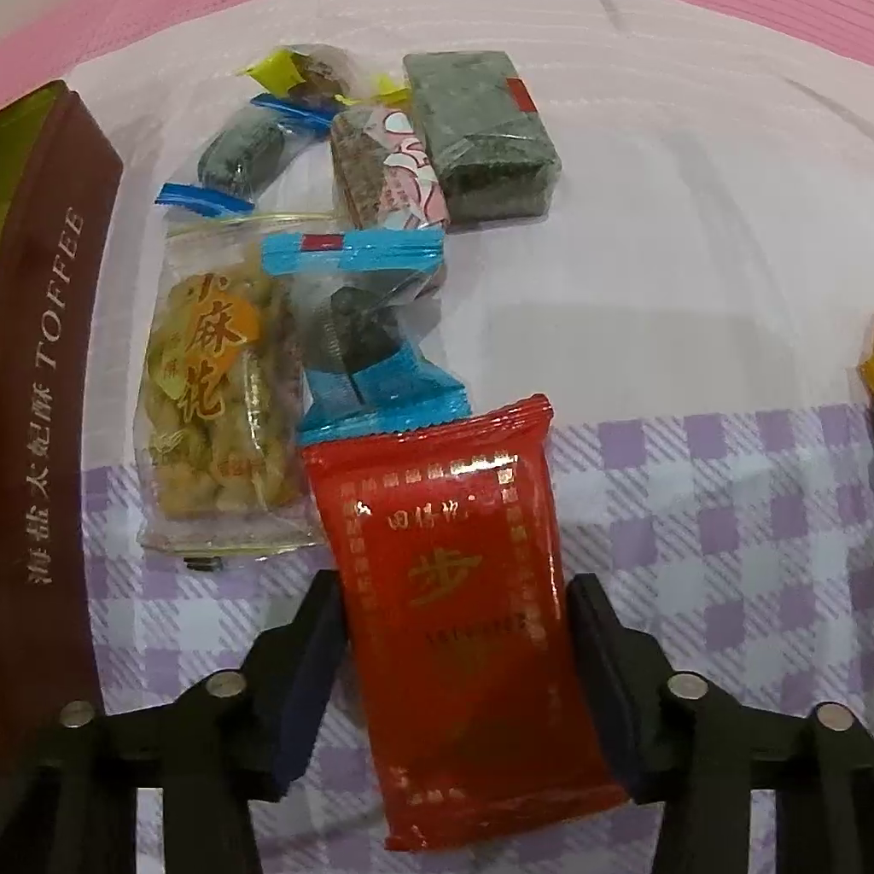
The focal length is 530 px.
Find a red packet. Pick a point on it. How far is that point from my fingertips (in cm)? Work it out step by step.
Where the fingertips would meet: at (453, 583), depth ≈ 13.1 cm
Red packet: at (440, 521), depth ≈ 11.2 cm
Forward = object depth − fingertip depth = 11.2 − 13.1 = -1.9 cm
Right of the fingertips ≈ -0.3 cm
Down from the fingertips ≈ -1.9 cm
Straight-line distance = √(forward² + right² + down²) = √((-1.9)² + (-0.3)² + (-1.9)²) = 2.7 cm
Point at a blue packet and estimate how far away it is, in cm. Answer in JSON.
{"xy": [369, 379], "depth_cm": 11.8}
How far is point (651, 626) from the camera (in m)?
0.123
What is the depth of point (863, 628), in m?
0.119
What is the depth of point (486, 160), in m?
0.127
